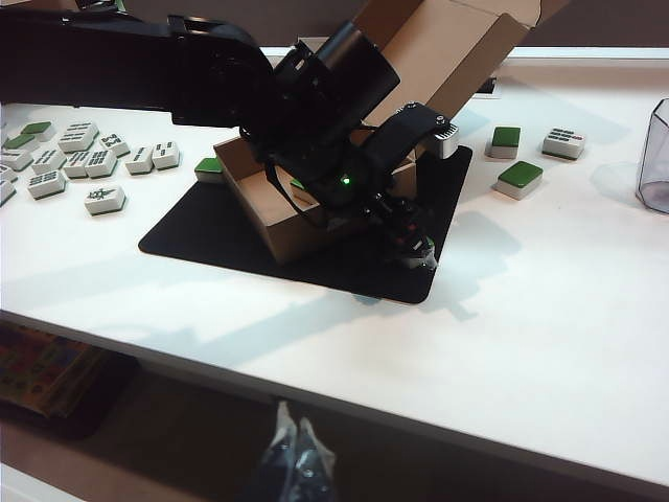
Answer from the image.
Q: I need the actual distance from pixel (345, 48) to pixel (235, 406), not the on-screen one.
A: ~113.1 centimeters
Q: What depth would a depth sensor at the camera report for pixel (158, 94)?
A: Roughly 30.6 centimeters from the viewpoint.
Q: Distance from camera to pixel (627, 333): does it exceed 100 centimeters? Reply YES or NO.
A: NO
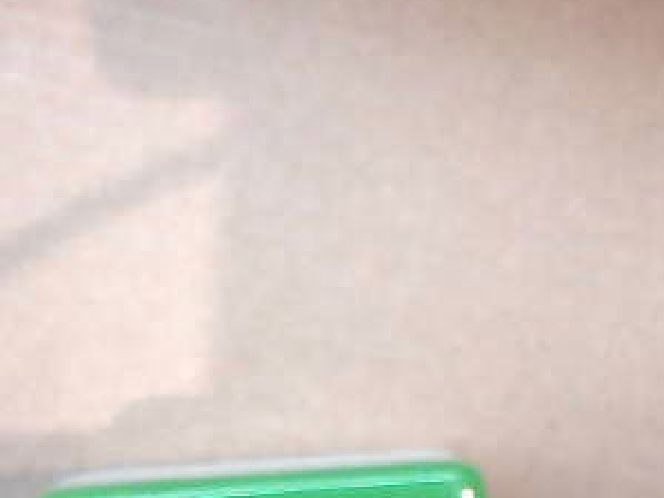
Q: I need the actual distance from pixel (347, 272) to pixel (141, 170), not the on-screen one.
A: ~2.8 centimeters
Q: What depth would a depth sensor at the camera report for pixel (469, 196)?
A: Roughly 12.3 centimeters from the viewpoint.
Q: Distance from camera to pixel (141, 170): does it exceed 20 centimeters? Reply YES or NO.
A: NO
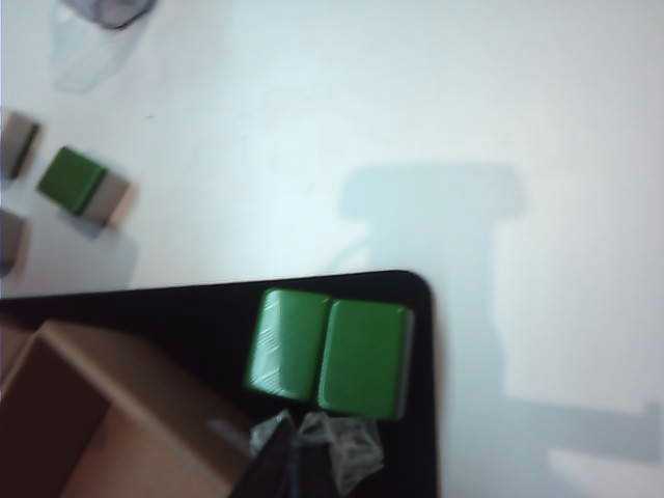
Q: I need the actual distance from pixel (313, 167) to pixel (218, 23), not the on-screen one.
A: ~13.4 centimeters
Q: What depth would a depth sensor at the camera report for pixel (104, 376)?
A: Roughly 17.8 centimeters from the viewpoint.
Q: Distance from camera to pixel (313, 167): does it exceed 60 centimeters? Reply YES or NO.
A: NO
